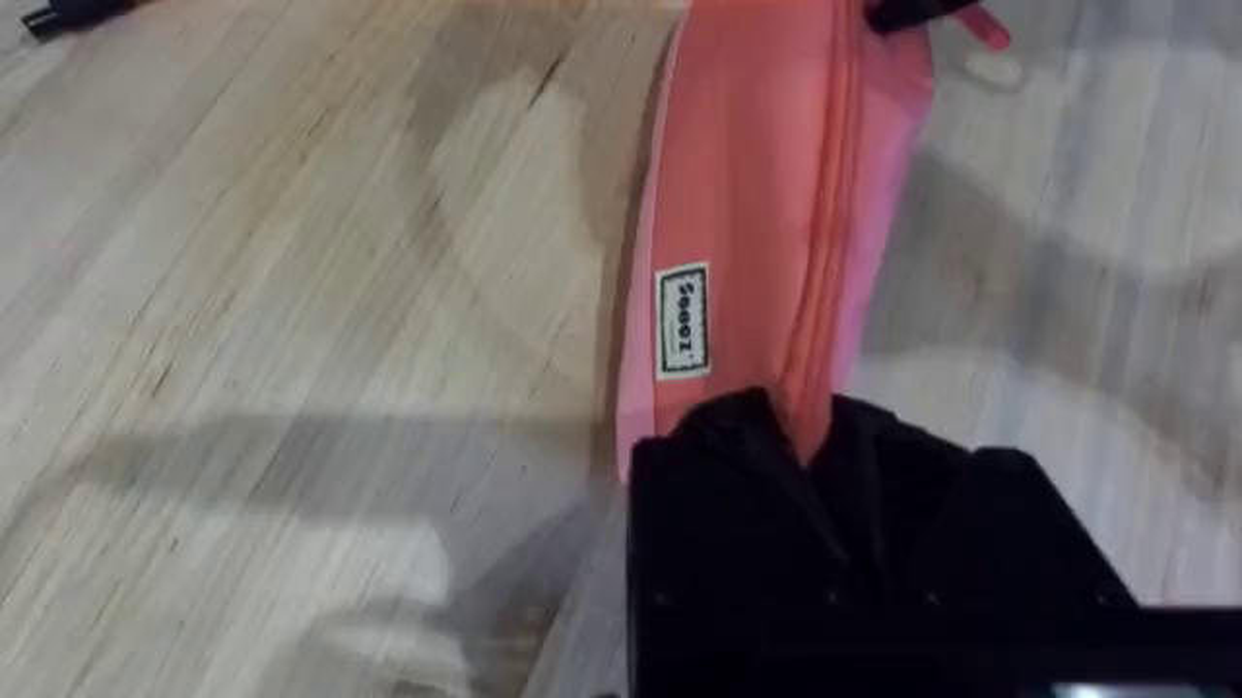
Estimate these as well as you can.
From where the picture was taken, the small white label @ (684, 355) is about 21cm away.
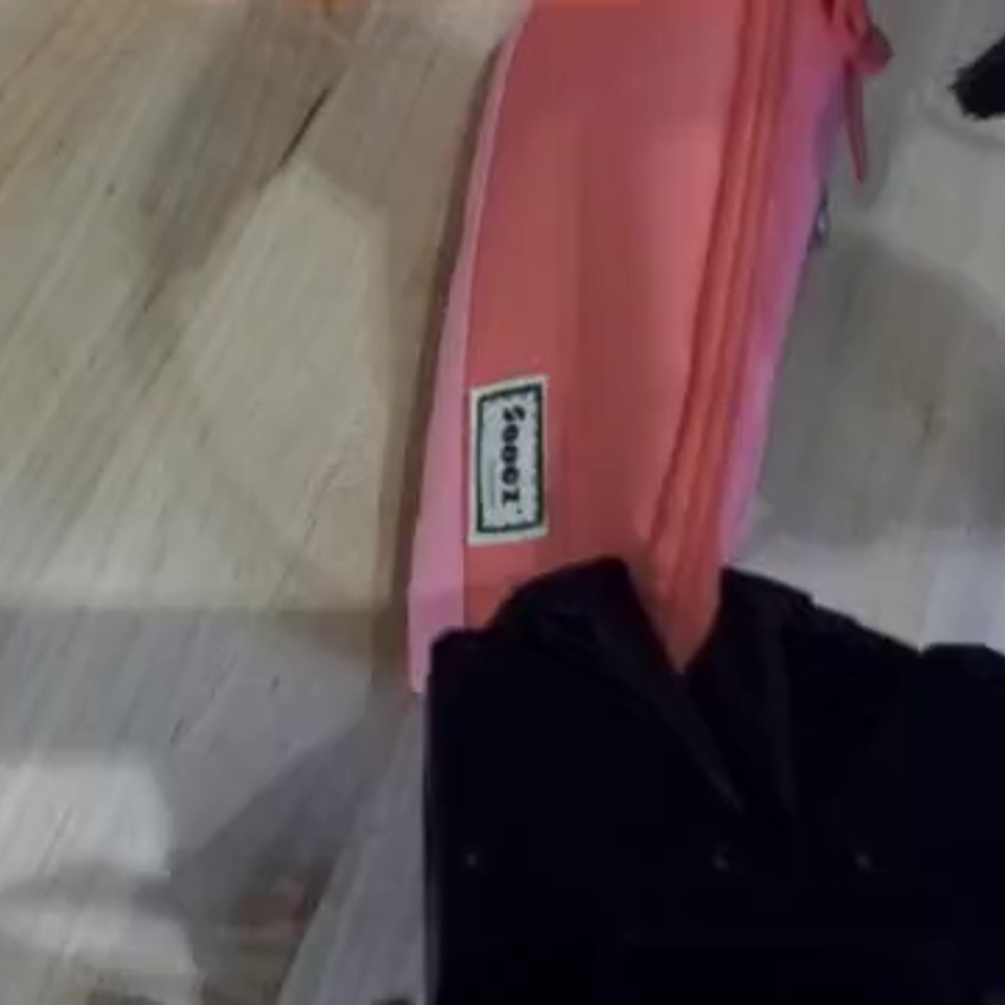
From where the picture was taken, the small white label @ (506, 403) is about 22cm away.
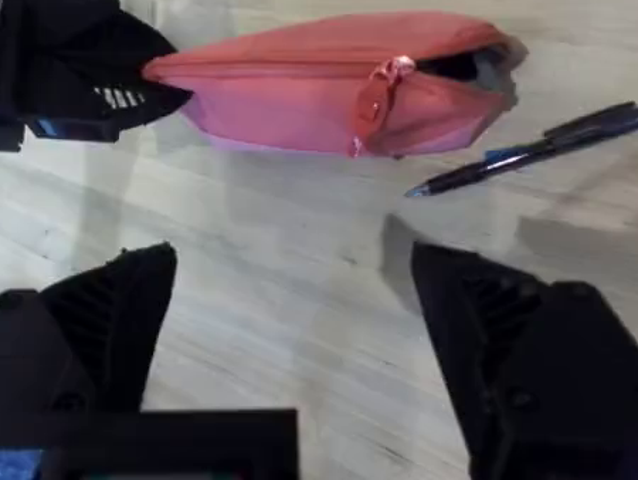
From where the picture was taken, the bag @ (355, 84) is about 28cm away.
